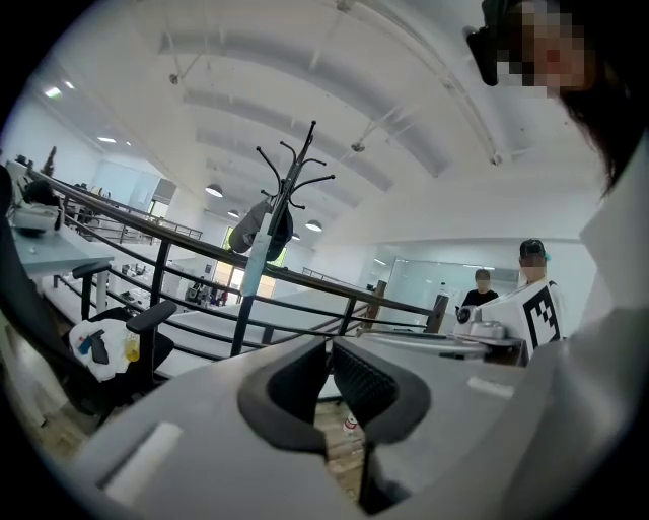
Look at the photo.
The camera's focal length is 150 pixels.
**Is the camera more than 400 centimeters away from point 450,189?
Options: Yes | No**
No

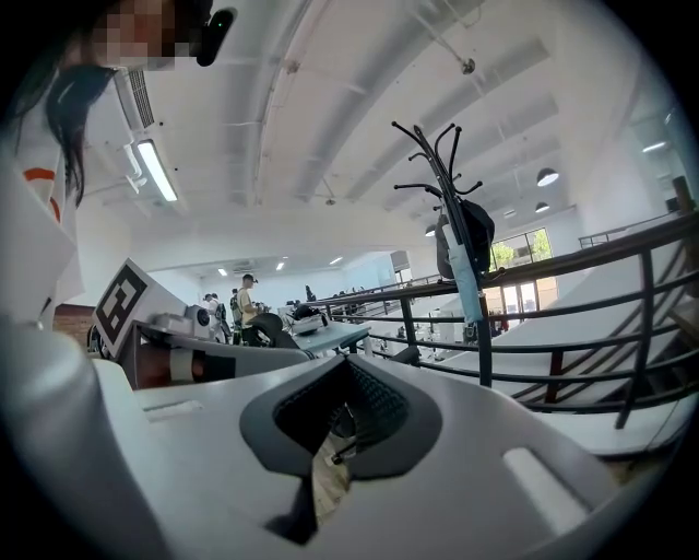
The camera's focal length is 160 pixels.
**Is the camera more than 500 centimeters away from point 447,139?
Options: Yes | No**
No

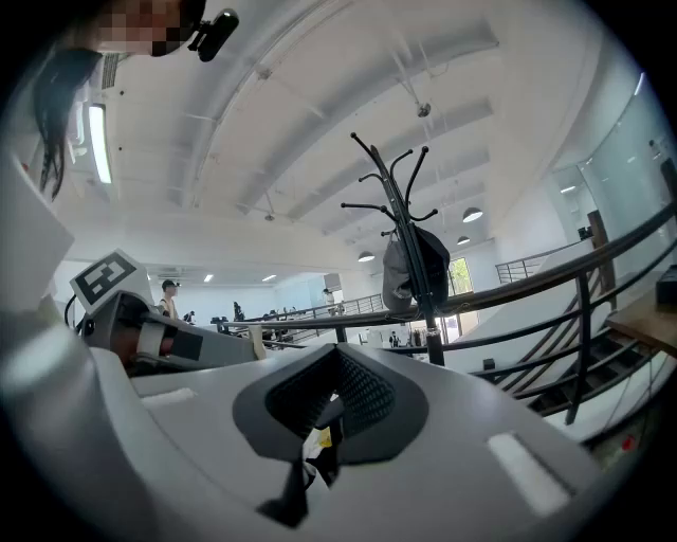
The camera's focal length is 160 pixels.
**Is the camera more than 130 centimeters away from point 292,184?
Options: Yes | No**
Yes

